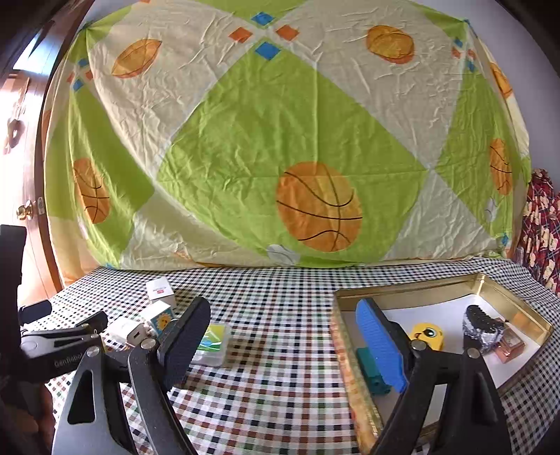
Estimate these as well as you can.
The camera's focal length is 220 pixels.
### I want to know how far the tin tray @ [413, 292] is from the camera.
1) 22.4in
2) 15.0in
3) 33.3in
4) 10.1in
4

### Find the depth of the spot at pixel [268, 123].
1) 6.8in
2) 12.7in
2

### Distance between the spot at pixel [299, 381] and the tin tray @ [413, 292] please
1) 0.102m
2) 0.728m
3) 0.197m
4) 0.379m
3

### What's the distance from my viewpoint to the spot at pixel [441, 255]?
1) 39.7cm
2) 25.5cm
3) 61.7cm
1

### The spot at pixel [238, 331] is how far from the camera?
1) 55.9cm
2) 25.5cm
2

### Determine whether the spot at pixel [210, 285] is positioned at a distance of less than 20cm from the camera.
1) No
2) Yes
1

